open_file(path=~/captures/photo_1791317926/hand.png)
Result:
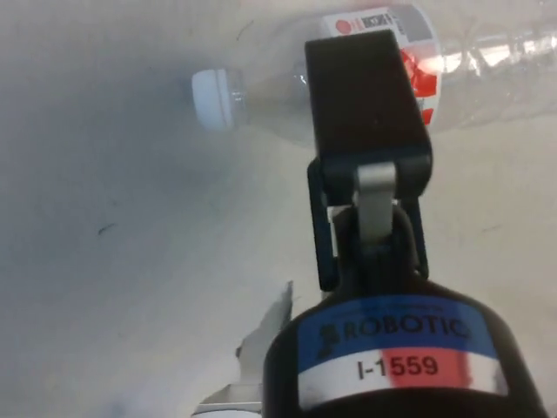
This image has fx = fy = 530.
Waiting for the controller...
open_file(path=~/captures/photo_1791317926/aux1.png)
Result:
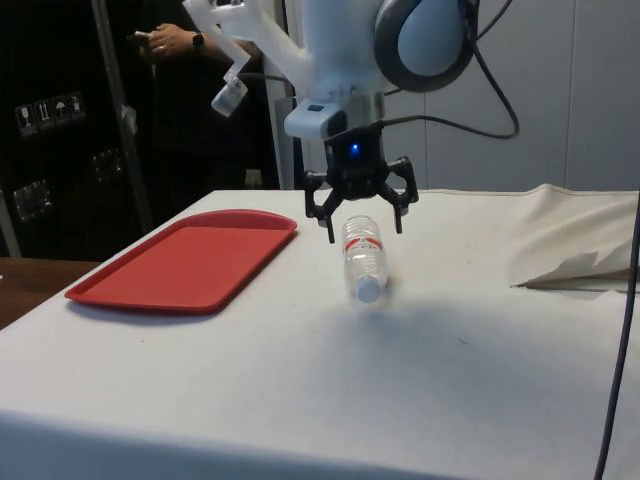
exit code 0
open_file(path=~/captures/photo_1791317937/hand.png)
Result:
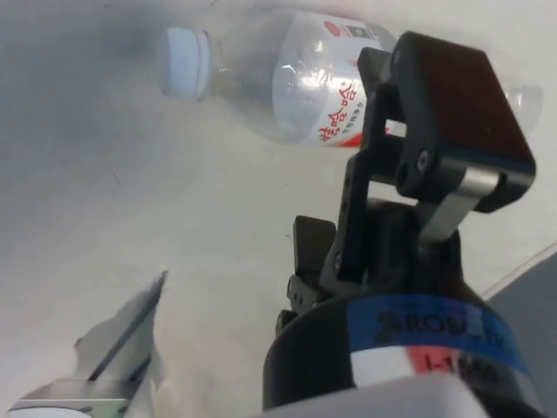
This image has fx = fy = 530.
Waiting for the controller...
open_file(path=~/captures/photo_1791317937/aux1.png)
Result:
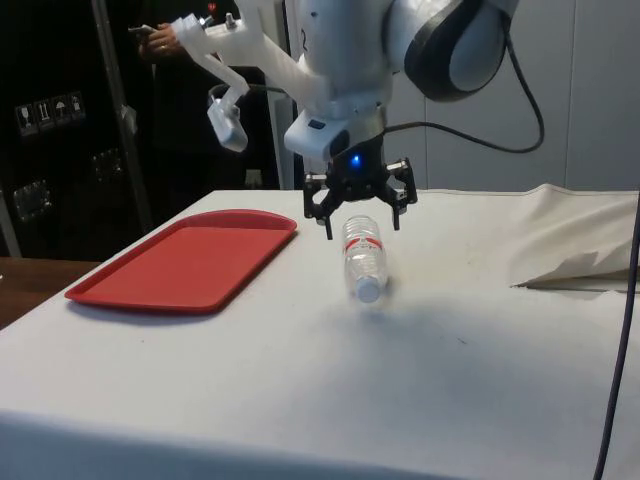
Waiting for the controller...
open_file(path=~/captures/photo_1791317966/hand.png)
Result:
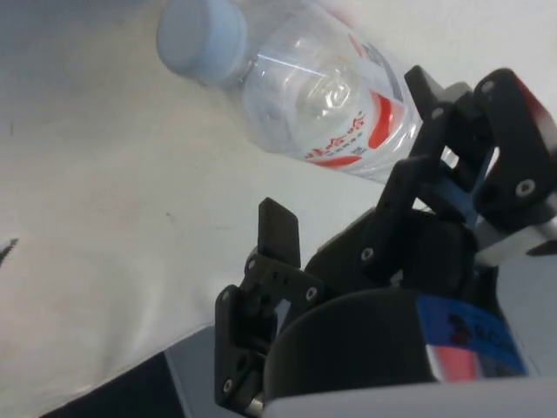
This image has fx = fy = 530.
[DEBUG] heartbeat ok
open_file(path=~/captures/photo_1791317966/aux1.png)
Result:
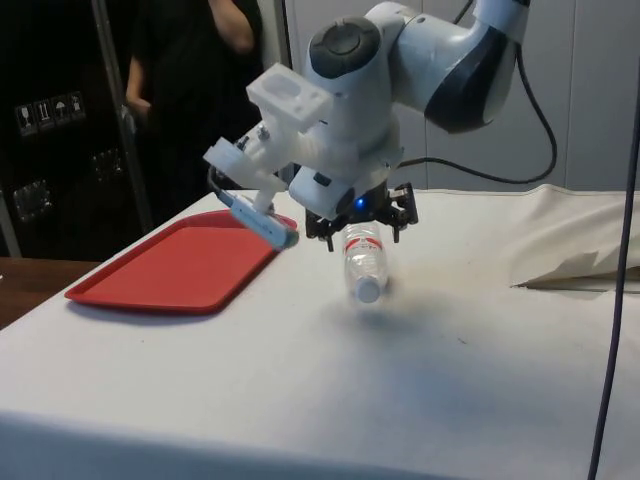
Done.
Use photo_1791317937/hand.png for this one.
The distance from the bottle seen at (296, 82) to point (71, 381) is 14.9 in.
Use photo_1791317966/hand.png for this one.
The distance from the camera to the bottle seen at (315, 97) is 8.8 in.
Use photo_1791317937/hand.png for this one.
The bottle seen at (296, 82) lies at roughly 10.1 in from the camera.
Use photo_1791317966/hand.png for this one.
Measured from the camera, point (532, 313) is 46.2 in away.
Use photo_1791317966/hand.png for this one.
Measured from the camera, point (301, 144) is 9.6 in away.
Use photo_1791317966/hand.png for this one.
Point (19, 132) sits 10.0 in from the camera.
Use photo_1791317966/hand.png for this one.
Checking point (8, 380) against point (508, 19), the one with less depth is point (508, 19).
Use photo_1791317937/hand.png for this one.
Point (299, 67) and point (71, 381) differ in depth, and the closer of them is point (299, 67).
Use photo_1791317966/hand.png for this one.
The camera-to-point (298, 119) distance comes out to 9.0 in.
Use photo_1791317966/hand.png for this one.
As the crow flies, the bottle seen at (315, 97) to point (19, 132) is 5.6 in.
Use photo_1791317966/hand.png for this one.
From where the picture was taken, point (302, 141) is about 9.5 in away.
